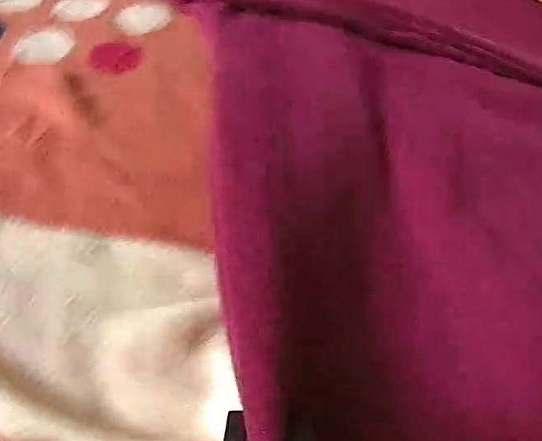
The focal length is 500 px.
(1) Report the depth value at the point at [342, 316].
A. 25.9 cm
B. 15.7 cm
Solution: B.
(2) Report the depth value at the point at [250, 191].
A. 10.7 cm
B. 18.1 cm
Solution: B.
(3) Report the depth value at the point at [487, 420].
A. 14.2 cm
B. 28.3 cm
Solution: A.
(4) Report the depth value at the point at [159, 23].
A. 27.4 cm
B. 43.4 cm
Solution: A.
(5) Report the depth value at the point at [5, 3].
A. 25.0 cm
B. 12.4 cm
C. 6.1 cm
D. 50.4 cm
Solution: A.
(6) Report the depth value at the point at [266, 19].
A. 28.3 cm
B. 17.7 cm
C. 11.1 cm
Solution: A.
